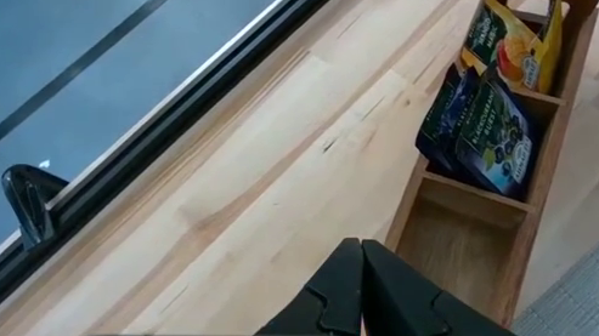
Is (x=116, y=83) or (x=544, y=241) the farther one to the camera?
(x=116, y=83)

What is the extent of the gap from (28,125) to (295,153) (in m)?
1.709

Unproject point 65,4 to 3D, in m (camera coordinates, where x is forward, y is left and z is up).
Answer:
(1.903, 1.059, 0.740)

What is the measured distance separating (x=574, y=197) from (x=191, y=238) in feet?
0.939

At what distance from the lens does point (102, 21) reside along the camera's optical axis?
5.918 ft

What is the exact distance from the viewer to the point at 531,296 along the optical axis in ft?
0.792

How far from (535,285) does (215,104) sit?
0.960 feet

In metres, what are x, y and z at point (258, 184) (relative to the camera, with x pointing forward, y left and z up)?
(0.322, 0.033, -0.014)

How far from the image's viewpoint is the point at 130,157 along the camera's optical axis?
1.124 ft

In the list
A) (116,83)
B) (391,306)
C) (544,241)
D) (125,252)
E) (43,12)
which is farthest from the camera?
(43,12)

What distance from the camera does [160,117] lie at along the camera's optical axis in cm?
35.1

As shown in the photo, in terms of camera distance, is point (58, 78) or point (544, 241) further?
point (58, 78)

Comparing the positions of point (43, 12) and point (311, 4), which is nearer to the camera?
point (311, 4)

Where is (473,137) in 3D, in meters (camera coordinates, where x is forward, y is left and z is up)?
(0.227, -0.103, 0.018)

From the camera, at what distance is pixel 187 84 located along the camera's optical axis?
35.7cm

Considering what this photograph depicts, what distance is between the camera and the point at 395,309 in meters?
0.069

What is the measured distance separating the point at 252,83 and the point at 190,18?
149.3 cm

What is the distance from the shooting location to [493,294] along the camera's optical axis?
0.805 feet

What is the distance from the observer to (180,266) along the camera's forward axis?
308 mm

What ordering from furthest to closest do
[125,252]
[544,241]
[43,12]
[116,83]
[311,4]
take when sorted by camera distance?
[43,12]
[116,83]
[311,4]
[125,252]
[544,241]

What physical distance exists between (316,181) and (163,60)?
4.913 feet

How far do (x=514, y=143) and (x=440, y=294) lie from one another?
0.201 m

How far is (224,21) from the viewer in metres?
1.649
